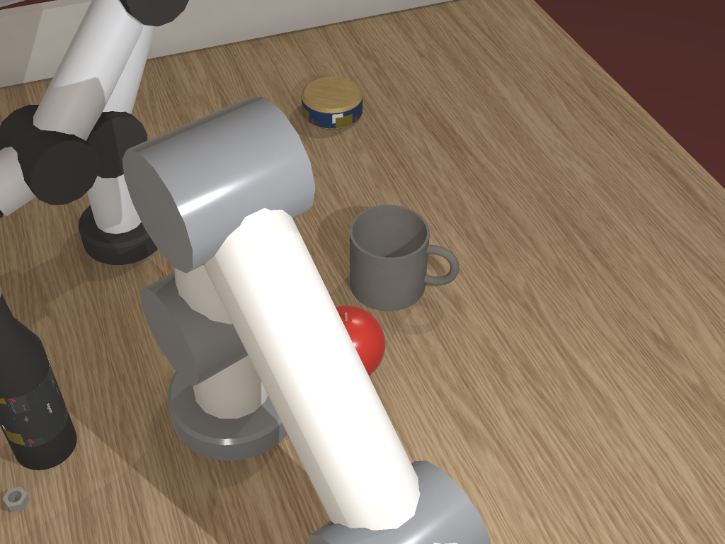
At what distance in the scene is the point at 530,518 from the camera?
84.0cm

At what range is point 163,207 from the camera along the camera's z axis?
0.638 metres

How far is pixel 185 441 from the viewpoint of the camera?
0.883m

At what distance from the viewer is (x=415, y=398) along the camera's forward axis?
93.5cm

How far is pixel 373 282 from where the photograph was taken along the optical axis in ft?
3.249

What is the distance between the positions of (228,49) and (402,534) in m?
0.930

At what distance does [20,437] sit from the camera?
832mm

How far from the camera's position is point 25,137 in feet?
2.959

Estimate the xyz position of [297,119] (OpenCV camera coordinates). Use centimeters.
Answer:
(-9.1, -21.3, 126.8)

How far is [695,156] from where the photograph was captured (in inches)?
89.60

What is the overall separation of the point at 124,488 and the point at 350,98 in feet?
2.046

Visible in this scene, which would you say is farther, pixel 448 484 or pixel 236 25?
pixel 236 25

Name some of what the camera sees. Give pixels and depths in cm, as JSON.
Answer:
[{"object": "can", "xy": [332, 103], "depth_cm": 123.6}, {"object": "mug", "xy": [396, 273], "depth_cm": 97.6}]

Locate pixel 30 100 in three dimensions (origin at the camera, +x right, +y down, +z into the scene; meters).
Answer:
(-0.473, -0.245, 1.294)

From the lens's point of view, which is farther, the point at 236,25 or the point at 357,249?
the point at 236,25

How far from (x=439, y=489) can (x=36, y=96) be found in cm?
90.4

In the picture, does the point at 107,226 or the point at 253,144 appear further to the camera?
the point at 107,226

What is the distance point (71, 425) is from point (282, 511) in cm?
22.3
